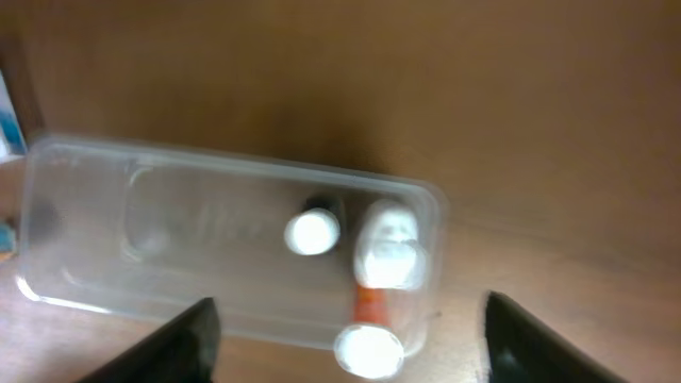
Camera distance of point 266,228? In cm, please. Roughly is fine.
Roughly 34 centimetres from the viewpoint.

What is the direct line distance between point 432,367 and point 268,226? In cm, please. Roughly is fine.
My estimate is 22 centimetres.

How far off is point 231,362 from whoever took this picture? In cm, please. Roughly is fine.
The depth is 35 centimetres.

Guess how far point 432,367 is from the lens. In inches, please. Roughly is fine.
The camera is 13 inches from point 432,367.

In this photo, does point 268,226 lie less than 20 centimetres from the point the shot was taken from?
No.

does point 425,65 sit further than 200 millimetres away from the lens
Yes.

